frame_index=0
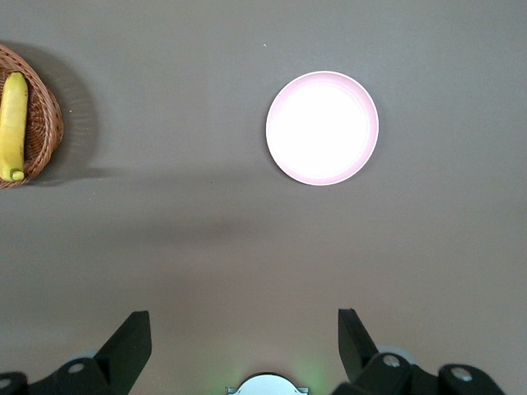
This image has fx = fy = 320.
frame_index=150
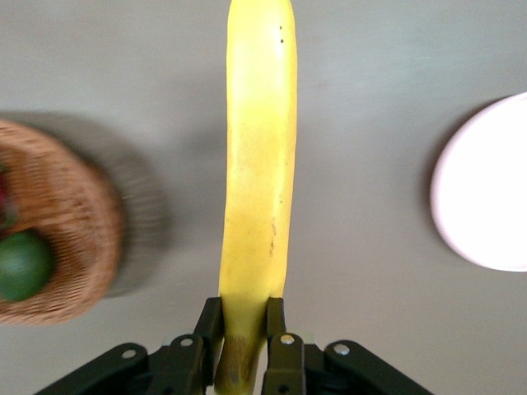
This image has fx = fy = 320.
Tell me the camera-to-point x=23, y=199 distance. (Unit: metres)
0.398 m
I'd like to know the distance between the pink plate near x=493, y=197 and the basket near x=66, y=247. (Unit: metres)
0.520 m
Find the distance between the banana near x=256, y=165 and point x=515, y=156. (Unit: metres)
0.337 m
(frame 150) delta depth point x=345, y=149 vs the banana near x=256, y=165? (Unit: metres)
0.215 m
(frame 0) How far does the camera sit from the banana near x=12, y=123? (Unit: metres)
0.532 m
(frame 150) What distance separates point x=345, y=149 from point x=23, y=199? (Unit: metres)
0.401 m
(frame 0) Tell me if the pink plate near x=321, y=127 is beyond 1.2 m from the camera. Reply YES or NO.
NO
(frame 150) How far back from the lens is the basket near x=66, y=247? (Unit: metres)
0.407 m
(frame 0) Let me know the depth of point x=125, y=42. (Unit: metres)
0.554 m
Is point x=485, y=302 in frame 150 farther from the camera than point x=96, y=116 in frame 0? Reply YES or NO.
NO
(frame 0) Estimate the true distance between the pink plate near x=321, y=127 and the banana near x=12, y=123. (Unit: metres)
0.529 m
